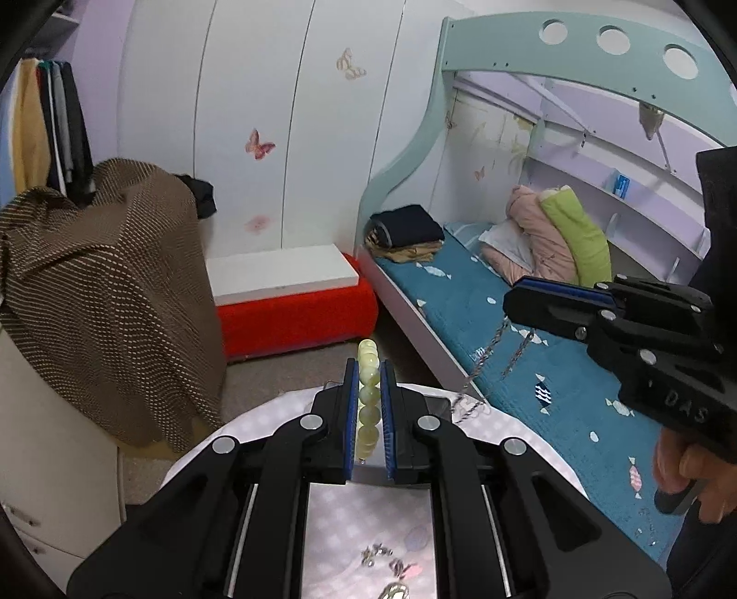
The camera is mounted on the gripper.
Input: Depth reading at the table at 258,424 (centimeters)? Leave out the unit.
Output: 30.2
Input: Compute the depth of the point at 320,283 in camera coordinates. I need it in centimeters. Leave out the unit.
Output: 112.0
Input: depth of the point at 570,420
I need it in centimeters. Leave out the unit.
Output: 64.9
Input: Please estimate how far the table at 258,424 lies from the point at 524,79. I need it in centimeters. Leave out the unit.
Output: 137.2
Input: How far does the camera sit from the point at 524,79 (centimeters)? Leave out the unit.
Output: 76.3
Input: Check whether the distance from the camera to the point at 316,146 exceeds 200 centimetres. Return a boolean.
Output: False
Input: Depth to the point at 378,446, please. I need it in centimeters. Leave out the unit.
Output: 24.0
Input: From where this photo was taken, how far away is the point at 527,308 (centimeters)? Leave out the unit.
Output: 11.0
